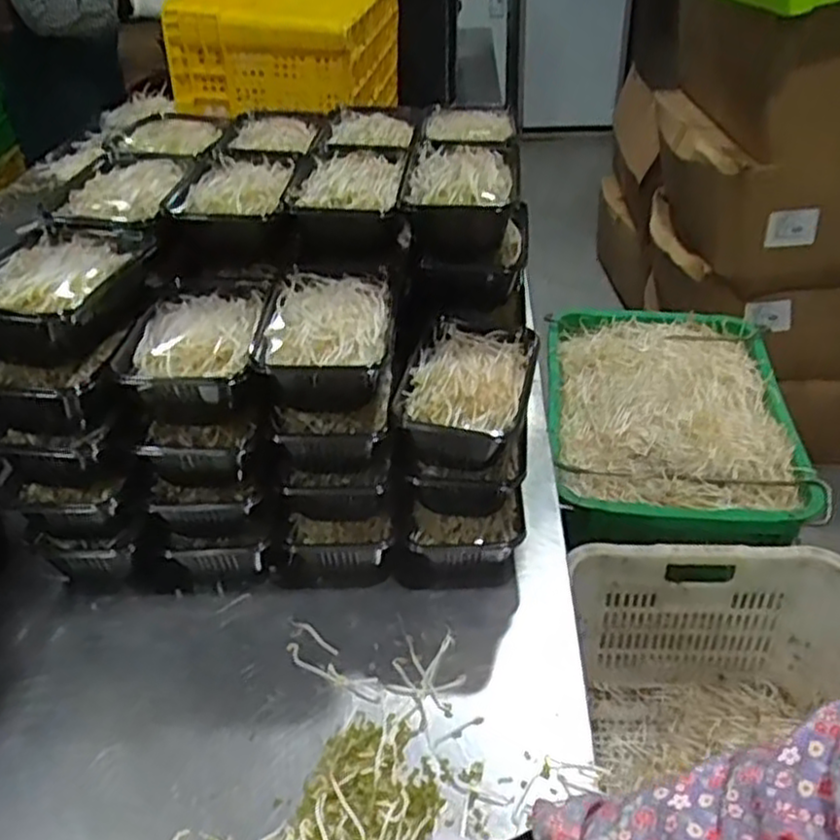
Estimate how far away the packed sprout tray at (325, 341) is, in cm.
73.1
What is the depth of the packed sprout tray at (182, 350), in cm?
72.5
